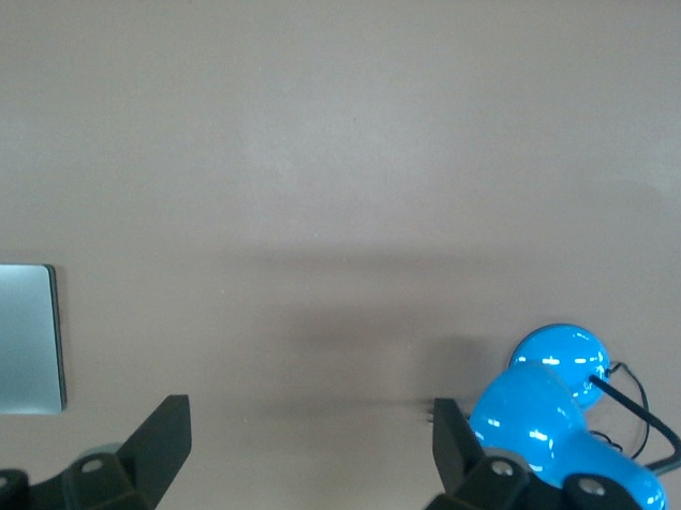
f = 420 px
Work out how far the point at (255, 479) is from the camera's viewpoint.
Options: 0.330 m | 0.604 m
0.604 m
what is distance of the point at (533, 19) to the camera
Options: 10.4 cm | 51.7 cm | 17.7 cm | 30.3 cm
51.7 cm
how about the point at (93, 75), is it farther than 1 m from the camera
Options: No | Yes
No
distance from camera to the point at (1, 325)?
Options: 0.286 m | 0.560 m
0.560 m
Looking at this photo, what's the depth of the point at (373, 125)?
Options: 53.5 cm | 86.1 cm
53.5 cm
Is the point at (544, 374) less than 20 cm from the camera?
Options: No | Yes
No
